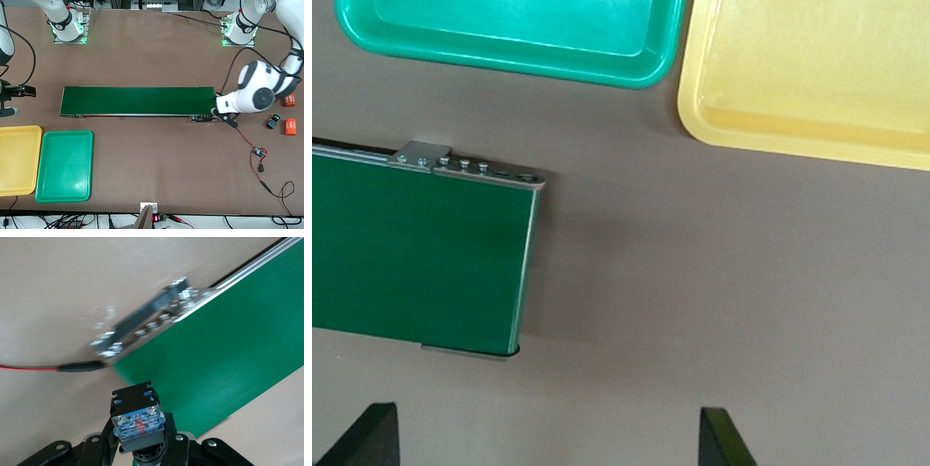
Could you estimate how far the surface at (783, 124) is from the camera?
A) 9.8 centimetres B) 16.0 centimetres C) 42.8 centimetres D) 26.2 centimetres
C) 42.8 centimetres
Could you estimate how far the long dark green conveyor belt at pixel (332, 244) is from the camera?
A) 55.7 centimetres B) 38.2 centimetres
B) 38.2 centimetres
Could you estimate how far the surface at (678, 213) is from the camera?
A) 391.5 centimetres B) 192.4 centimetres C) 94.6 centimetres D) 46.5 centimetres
D) 46.5 centimetres
